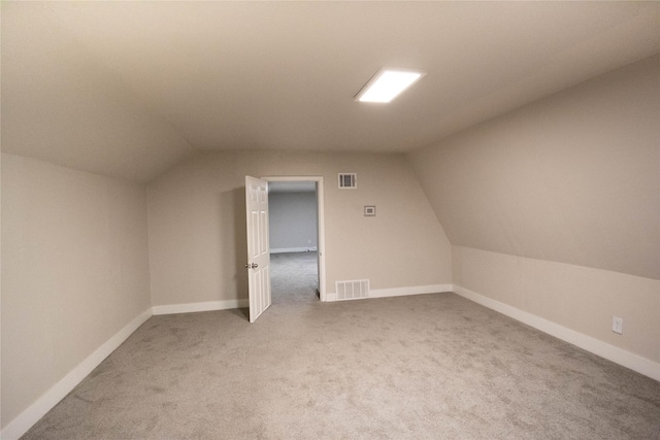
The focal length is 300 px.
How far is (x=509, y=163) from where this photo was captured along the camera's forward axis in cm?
316

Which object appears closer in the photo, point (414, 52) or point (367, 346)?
point (414, 52)

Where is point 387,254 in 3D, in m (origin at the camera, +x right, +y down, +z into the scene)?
(0.96, 0.57, 5.07)

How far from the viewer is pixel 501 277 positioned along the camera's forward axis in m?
4.14

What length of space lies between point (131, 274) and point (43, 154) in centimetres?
196

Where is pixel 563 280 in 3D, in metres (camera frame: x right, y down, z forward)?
(2.56, 0.67, 3.32)

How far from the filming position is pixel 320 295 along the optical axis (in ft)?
16.5

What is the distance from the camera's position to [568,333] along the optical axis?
323cm

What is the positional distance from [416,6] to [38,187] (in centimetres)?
289

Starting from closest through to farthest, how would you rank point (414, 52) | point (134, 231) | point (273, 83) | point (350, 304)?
point (414, 52)
point (273, 83)
point (134, 231)
point (350, 304)

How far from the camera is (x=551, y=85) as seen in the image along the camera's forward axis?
2.27m

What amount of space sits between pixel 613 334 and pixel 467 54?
2.93m

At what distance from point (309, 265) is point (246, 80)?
21.1 ft

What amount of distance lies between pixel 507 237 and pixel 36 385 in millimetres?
4790

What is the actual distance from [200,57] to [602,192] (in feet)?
10.4

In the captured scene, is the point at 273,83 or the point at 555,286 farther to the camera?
the point at 555,286

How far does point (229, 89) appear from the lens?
2299mm

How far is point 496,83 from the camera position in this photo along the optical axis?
2.28 m

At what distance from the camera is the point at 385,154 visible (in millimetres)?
5031

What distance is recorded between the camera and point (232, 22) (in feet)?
4.90

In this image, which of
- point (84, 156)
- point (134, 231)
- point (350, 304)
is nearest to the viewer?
point (84, 156)

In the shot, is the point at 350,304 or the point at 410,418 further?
the point at 350,304

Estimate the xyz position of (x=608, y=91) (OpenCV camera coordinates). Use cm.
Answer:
(193, -89, 210)
